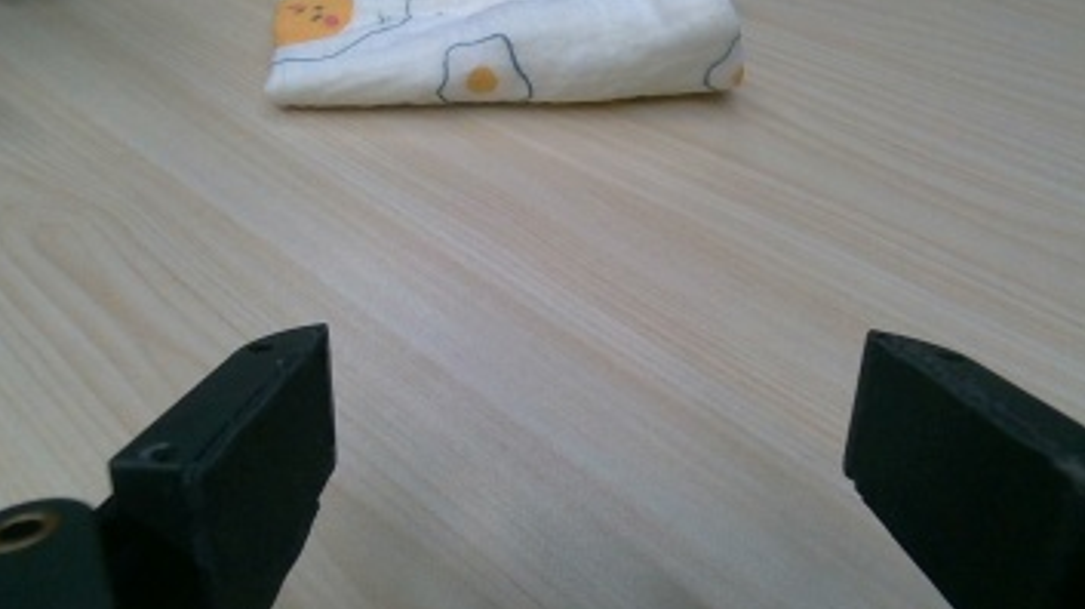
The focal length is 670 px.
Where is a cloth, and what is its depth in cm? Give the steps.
Pixel: (505, 26)
Edge pixels: (275, 24), (739, 24)
Apparent span = 739 − 275 = 464 px
Actual span ≈ 15.3 cm
Depth = focal length × actual span ÷ apparent span = 670 × 15.3 ÷ 464 = 22.1 cm
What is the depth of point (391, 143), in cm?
20.8
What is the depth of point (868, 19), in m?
0.28
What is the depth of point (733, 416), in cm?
15.1
